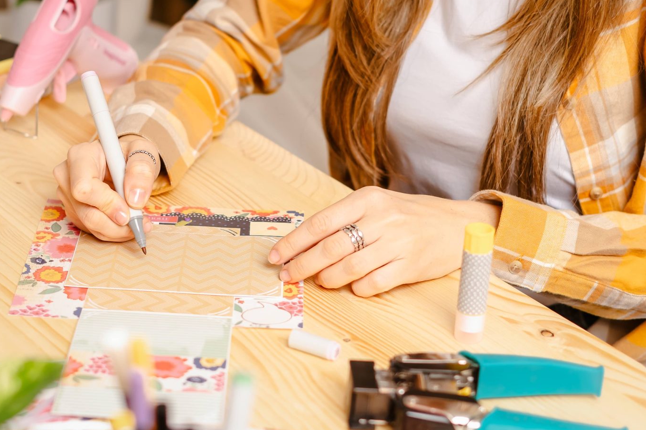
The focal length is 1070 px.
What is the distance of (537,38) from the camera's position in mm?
1081

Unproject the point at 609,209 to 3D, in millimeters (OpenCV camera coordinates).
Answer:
(293, -6, 1121)

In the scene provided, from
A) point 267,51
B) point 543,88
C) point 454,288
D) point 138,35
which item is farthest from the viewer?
point 138,35

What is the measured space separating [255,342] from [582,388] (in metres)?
0.24

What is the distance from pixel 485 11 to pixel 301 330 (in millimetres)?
487

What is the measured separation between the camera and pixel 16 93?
1.12 meters

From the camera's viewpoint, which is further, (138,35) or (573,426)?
(138,35)

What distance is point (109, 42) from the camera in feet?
4.06

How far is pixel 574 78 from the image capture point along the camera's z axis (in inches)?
41.8

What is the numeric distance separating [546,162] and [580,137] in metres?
0.04

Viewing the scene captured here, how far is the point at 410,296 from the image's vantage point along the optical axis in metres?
0.89

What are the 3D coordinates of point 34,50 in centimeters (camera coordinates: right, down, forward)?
(-31, -18, 112)

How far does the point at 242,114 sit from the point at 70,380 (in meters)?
1.11

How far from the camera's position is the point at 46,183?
3.38 ft

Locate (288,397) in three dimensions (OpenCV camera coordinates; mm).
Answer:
(-24, 126, 744)

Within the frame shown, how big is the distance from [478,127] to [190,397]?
0.54 metres

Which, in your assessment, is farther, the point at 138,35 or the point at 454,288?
the point at 138,35

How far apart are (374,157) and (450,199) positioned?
0.50ft

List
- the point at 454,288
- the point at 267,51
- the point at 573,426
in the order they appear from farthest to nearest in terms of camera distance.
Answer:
the point at 267,51, the point at 454,288, the point at 573,426

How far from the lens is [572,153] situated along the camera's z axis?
1.09m

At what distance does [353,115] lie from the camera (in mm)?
1238

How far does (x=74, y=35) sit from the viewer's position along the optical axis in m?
1.15
